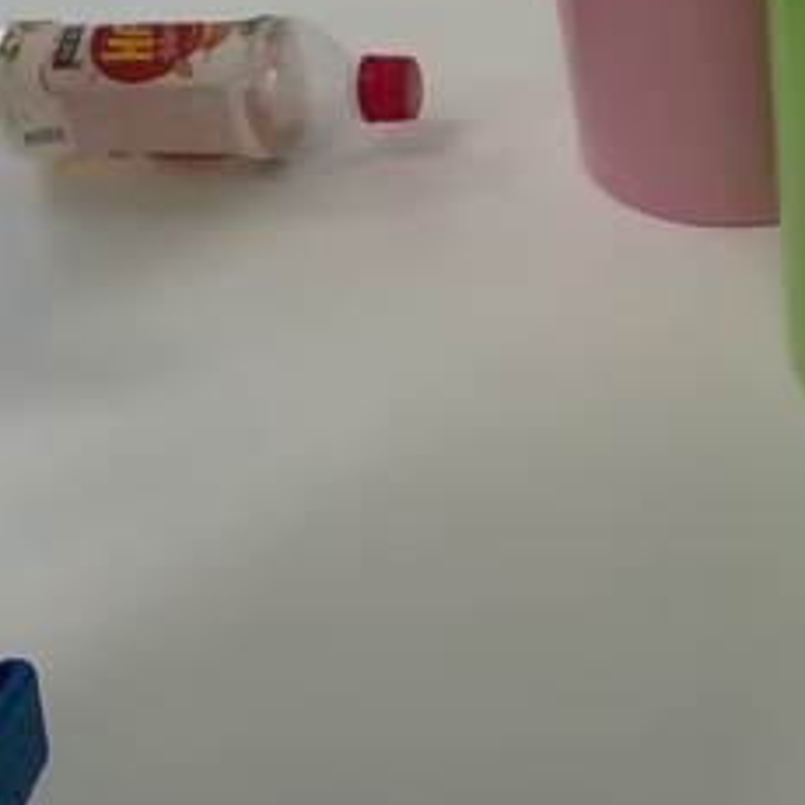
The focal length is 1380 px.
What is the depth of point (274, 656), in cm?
41.4
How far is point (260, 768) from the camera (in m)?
0.39
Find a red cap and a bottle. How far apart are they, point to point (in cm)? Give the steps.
Red cap: at (383, 89), depth ≈ 59.5 cm
Bottle: at (274, 89), depth ≈ 58.7 cm
Gap in the image plane ≈ 4.5 cm
Depth gap = 59.5 - 58.7 = 0.8 cm
Distance = √(gap in the image plane² + depth gap²) = √(4.5² + 0.8²) = 4.6 cm
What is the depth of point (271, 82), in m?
0.58
